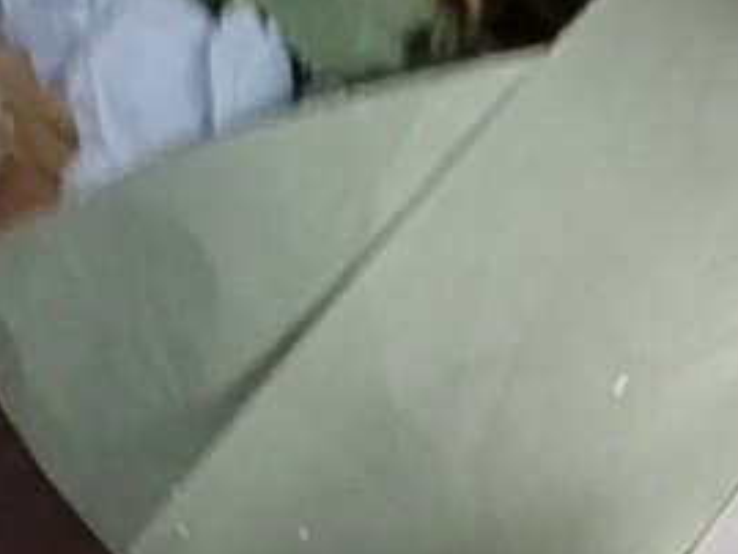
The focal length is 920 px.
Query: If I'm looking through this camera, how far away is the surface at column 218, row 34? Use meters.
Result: 0.140 metres
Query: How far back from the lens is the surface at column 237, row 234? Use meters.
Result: 0.137 metres
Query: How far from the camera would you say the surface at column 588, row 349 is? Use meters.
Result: 0.131 metres
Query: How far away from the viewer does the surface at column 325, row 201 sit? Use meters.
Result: 0.134 metres
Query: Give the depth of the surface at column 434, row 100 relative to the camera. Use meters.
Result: 0.131 metres
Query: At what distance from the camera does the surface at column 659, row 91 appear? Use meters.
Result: 0.133 metres
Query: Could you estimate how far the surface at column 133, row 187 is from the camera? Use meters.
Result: 0.138 metres
